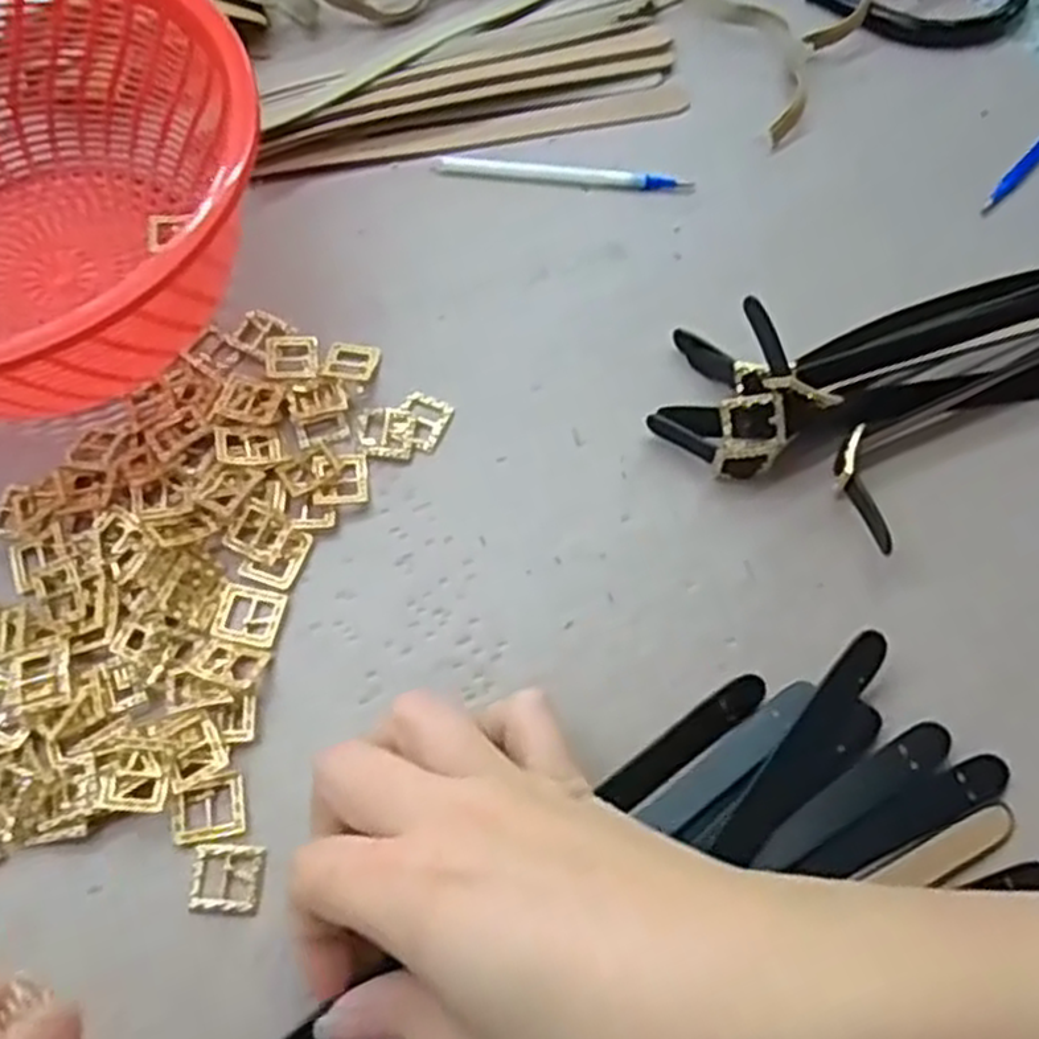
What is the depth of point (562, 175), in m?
0.394
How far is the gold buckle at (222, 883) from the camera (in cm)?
28.1
